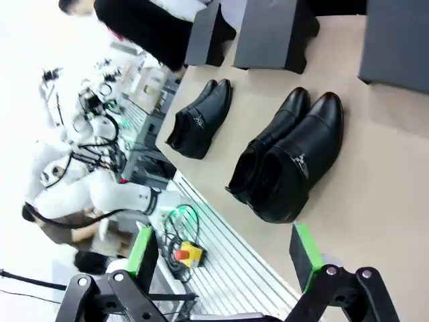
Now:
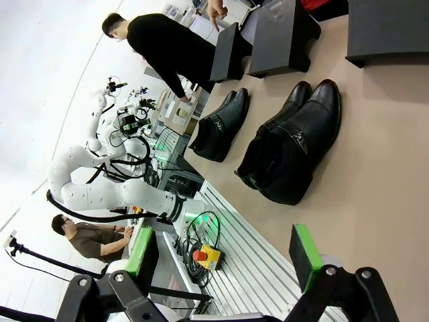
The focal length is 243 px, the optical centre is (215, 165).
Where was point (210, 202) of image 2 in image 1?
[186, 193]
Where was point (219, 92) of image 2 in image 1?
[194, 77]
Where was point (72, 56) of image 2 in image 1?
[35, 31]
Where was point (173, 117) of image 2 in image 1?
[139, 93]
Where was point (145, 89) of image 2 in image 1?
[109, 61]
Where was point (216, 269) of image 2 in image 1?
[198, 266]
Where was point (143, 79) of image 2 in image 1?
[107, 53]
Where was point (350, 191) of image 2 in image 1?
[350, 219]
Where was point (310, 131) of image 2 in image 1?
[311, 152]
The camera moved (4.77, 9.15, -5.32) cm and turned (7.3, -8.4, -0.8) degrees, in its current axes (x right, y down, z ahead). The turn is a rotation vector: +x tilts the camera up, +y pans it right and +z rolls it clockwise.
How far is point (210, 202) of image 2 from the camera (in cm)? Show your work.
Same point in image 1: (186, 193)
Lens distortion: small
Corrected for the turn = (186, 193) rotated by (-7.3, 8.4, 0.8) degrees = (221, 225)
Shift in y = 225 - 202 = 23 px
Pixels from centre = 225 - 165 = 60 px
Depth = (focal length * move down - pixels from centre * move ahead) / shift = (243 * 9.15 - 60 * (-5.32)) / 23 = (2223.45 - (-319.2)) / 23 = 2542.65 / 23 = 110.5 cm
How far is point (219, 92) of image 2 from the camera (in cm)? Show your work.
Same point in image 1: (194, 77)
Lens distortion: too large to triangulate
Depth by eye: about 109.1 cm
